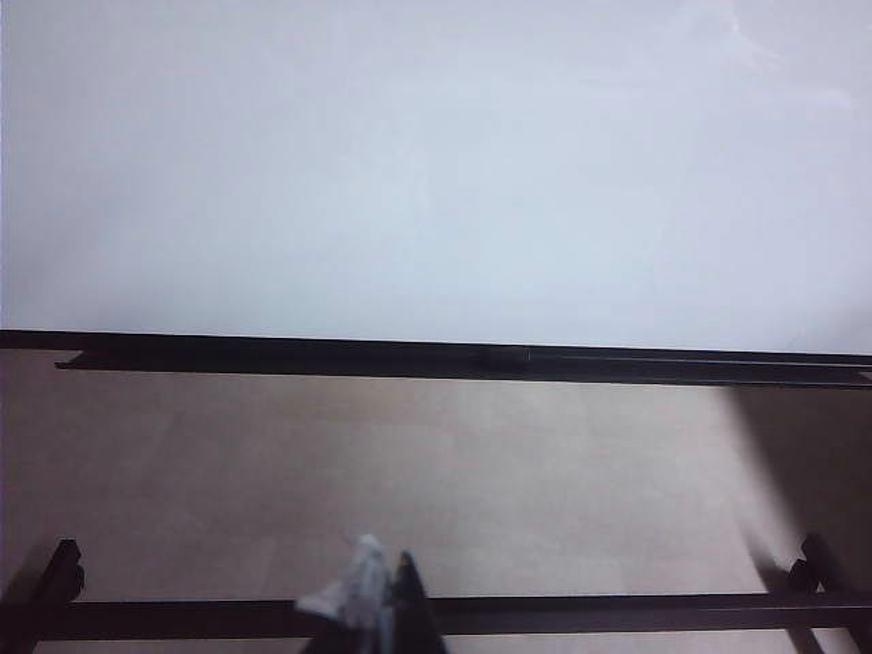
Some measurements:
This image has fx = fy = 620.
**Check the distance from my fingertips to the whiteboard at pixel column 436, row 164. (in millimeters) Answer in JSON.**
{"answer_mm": 328}

